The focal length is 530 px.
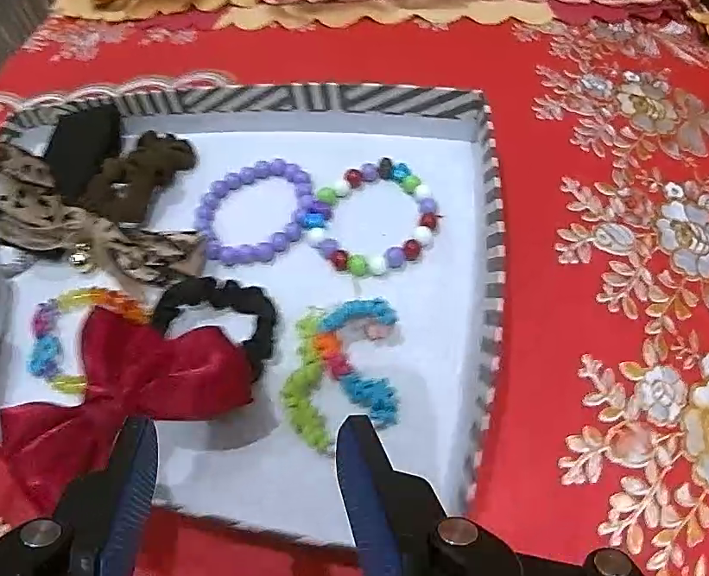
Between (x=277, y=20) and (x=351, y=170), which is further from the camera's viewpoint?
(x=277, y=20)

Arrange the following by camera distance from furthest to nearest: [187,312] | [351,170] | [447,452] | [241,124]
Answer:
[241,124], [351,170], [187,312], [447,452]

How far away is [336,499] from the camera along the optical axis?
20.2 centimetres

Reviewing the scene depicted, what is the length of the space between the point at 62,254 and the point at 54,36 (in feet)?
1.049

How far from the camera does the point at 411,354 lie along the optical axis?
0.232 metres

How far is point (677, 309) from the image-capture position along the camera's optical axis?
0.771 ft

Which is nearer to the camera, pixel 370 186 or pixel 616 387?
pixel 616 387

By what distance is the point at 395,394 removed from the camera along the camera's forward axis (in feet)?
0.715

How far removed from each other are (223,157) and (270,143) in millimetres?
30

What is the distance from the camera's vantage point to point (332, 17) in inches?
15.16

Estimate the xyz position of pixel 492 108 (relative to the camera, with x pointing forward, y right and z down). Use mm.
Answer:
(317, 91, -111)

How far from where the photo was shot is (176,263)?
25.0 cm

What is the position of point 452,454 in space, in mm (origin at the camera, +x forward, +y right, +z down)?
(205, 41, 66)

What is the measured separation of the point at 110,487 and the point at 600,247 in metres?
0.251

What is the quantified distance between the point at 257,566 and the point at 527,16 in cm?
41.1

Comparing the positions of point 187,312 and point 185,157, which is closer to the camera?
point 187,312

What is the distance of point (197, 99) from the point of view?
0.299 meters

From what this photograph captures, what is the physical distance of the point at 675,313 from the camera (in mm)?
234

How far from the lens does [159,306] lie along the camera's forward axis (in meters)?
0.237

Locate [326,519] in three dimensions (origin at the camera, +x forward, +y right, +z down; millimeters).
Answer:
(198, -8, 92)

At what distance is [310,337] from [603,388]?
0.136 meters

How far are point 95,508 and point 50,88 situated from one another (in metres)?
0.444

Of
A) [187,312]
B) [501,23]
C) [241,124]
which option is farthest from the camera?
[501,23]
